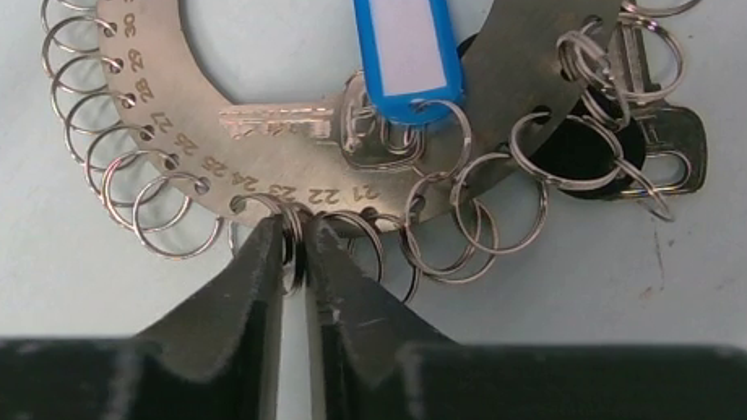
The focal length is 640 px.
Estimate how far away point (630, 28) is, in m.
0.144
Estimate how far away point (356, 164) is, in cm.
15.6
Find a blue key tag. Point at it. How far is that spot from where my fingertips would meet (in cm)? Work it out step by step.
Where the fingertips would meet: at (292, 233), depth: about 14.9 cm
Blue key tag: at (408, 42), depth: about 15.1 cm
Forward = object depth - fingertip depth = 15.1 - 14.9 = 0.2 cm
Right of the fingertips: about 2.7 cm
Down from the fingertips: about -4.5 cm
Distance = sqrt(forward^2 + right^2 + down^2) = sqrt(0.2^2 + 2.7^2 + (-4.5)^2) = 5.3 cm
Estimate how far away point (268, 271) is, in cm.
11.0
